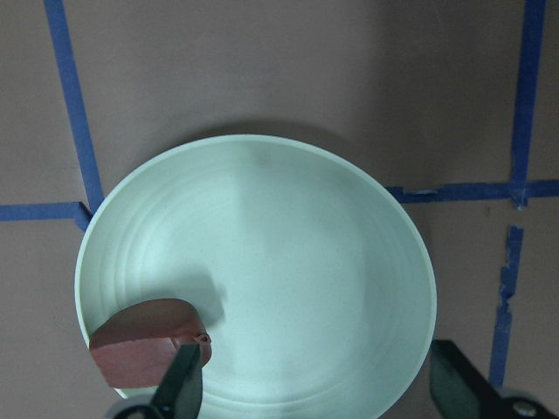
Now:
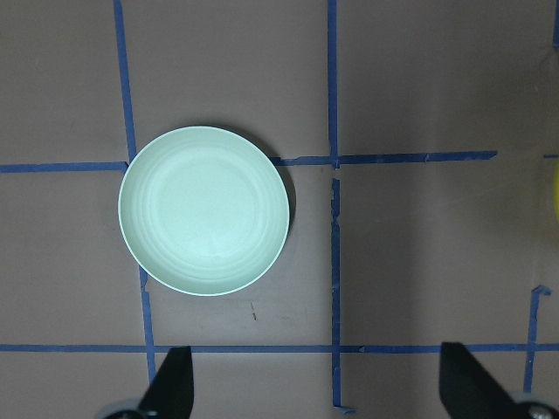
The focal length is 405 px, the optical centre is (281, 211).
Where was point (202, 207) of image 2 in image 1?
[242, 287]
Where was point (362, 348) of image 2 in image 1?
out of view
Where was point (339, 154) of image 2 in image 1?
[529, 177]
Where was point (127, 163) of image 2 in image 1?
[86, 206]
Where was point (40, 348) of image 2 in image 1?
out of view
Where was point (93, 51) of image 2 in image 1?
out of view
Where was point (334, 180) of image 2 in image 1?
[512, 229]
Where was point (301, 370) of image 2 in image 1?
out of view
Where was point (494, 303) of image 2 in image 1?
out of view
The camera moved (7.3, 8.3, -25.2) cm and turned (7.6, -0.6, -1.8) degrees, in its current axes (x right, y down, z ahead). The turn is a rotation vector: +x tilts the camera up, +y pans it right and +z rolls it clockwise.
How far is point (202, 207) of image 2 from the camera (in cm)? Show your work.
Same point in image 1: (242, 287)
Lens distortion: small
Without the rotation = (242, 287) rotated by (-7.6, 0.6, 1.8) degrees = (242, 343)
Parallax in y = 343 - 207 = 136 px
Pixels from centre = 343 - 211 = 132 px
Depth = (focal length * move down - pixels from centre * move ahead) / parallax = (405 * 8.3 - 132 * (-25.2)) / 136 = (3361.5 - (-3326.4)) / 136 = 6687.9 / 136 = 49.2 cm
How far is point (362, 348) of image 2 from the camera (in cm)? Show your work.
Same point in image 1: out of view, so can't triangulate
Depth by eye ~ 51.3 cm
